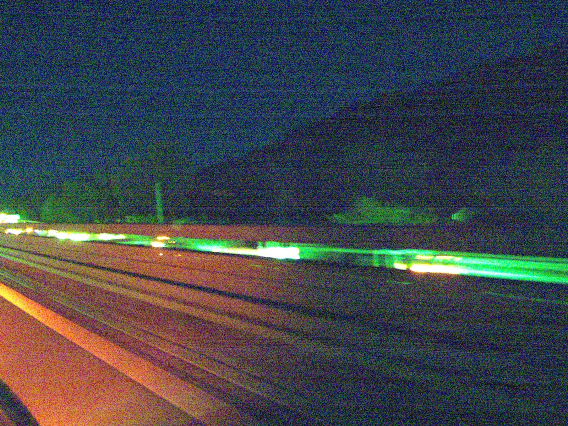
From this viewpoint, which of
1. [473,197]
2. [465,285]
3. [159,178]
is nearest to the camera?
[465,285]

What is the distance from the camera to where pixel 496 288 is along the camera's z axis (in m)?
2.01

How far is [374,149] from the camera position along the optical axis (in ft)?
142

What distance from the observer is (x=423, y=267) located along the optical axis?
7.96 feet

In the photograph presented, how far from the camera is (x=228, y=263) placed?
2263 centimetres

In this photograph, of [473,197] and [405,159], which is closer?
[405,159]

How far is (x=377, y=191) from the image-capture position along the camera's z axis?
47.4 meters

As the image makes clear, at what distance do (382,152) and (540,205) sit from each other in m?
16.2

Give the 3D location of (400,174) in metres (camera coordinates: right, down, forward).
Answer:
(12.10, -3.85, 36.91)

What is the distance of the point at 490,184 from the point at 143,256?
7784 centimetres

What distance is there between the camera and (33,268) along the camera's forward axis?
10598 mm

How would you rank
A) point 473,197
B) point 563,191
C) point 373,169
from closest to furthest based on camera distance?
point 563,191 < point 373,169 < point 473,197

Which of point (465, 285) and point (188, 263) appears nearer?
point (465, 285)

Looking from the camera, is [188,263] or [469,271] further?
[188,263]

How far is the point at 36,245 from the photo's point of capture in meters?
7.86

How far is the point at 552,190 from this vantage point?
36.2 m

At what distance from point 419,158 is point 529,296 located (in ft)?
136

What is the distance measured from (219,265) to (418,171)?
88.2ft

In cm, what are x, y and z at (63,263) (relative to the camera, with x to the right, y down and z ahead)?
(-641, 141, 1020)

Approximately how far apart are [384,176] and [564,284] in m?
40.5

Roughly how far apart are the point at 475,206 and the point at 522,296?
260 ft

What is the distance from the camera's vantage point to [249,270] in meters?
21.0

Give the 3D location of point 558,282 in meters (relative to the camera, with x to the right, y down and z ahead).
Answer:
(1.45, 0.36, 1.88)
